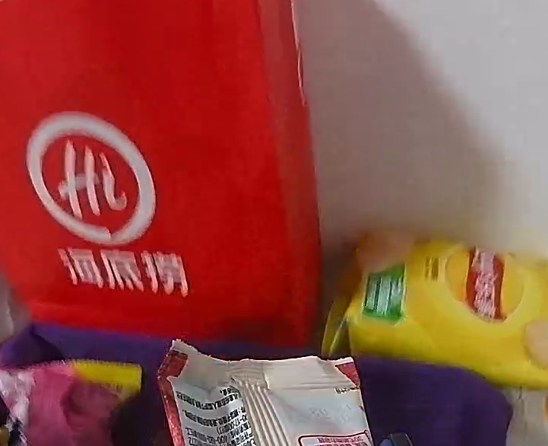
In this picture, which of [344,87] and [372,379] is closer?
[372,379]

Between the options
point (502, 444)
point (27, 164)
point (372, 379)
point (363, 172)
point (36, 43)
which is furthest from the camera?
point (363, 172)

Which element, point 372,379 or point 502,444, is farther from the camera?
point 372,379

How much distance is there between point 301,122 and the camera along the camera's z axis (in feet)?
0.890

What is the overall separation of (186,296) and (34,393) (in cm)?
10.9

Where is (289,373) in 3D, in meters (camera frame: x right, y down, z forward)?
(0.004, 0.041, 0.124)

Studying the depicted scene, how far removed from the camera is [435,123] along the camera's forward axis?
306mm

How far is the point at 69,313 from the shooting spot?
324 millimetres

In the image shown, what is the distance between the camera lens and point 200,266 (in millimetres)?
264

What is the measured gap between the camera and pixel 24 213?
27.2 cm

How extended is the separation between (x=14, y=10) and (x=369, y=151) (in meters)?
0.243

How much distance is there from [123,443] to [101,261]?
0.385 ft

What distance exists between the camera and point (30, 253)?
295 millimetres

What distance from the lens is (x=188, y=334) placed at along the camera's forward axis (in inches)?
11.82

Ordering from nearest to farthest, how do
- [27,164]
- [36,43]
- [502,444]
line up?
[36,43]
[502,444]
[27,164]

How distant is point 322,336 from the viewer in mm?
304

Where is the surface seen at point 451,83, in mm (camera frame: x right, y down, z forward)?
(115, -97, 288)

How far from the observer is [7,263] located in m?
0.307

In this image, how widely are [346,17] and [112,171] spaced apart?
169mm

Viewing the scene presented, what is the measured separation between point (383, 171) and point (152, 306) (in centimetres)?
18.7

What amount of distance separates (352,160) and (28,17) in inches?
9.13

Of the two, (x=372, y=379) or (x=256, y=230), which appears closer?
(x=256, y=230)

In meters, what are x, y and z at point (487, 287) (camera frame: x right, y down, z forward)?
(0.148, 0.039, 0.300)
